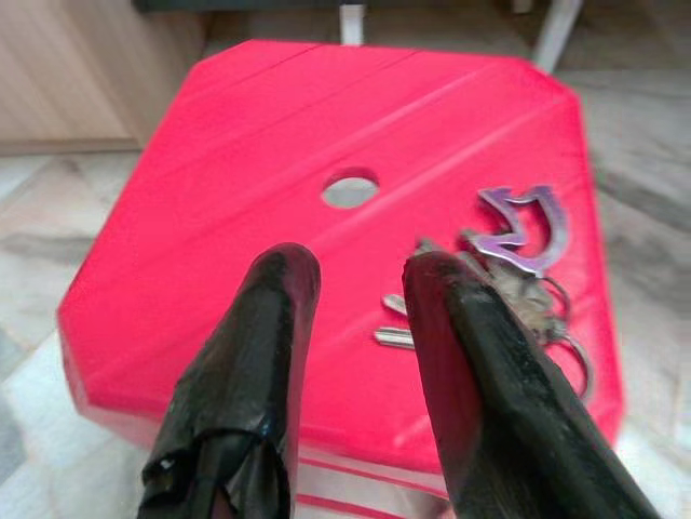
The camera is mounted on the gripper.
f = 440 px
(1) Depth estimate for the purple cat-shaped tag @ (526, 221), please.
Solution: 8.5in
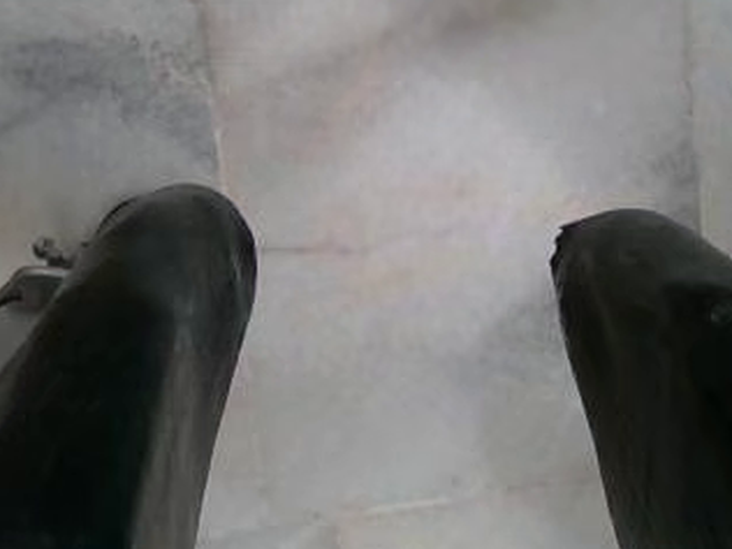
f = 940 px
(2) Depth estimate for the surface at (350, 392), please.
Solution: 26.6in
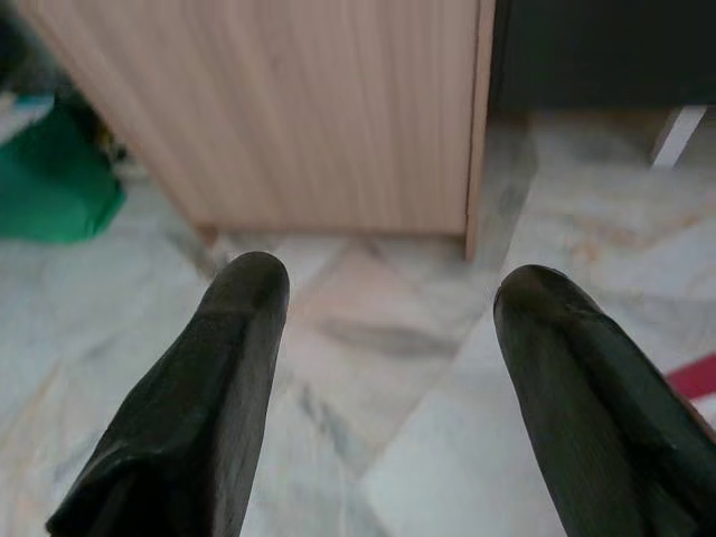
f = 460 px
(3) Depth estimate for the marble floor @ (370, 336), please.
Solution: 33.0in
